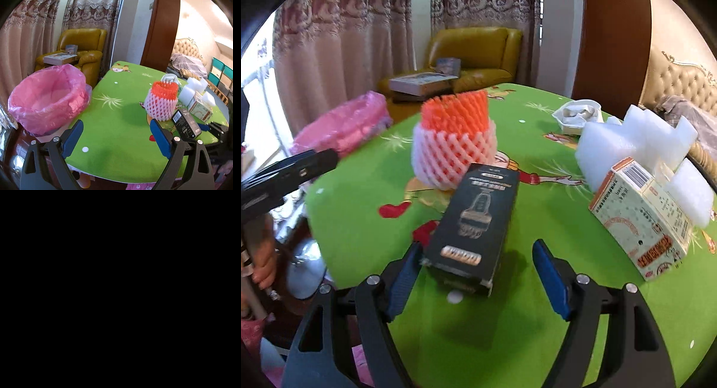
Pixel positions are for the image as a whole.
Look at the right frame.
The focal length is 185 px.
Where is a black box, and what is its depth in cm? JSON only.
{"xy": [475, 227], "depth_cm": 10.2}
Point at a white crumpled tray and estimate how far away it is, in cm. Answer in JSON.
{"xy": [580, 114], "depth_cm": 21.9}
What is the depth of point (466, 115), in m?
0.136
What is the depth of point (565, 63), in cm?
102.1
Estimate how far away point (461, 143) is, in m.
0.143
